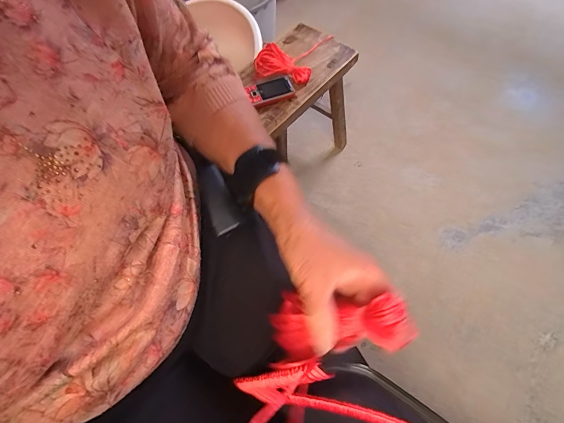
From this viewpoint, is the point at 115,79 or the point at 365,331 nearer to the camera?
the point at 115,79

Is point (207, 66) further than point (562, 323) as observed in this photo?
No

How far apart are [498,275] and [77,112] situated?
97.5cm

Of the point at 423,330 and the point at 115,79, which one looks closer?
the point at 115,79

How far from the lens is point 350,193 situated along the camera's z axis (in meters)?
0.976

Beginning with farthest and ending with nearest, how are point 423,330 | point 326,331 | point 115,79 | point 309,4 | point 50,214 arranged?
1. point 309,4
2. point 423,330
3. point 326,331
4. point 115,79
5. point 50,214

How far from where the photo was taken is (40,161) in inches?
6.97

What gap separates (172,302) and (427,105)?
1131 millimetres

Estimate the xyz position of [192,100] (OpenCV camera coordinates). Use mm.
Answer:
(-91, -113, 324)

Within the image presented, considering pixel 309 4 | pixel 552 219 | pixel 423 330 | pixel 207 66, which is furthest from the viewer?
pixel 309 4

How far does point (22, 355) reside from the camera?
18.6 centimetres

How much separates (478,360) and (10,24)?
93.8 cm

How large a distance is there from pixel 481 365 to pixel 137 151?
85.7 centimetres

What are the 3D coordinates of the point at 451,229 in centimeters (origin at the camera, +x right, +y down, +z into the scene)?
(48.0, 5.0, 90.4)

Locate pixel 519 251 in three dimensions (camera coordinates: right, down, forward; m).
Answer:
(0.643, 0.108, 0.866)

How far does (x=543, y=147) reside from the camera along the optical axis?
1.056m

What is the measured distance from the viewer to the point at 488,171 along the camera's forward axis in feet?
3.326

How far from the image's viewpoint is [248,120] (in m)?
0.333

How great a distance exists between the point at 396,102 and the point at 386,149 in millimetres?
213

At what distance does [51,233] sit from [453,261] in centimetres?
91.1

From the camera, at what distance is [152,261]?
0.858 ft

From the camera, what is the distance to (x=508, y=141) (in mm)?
1063

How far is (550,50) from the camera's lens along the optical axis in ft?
4.429
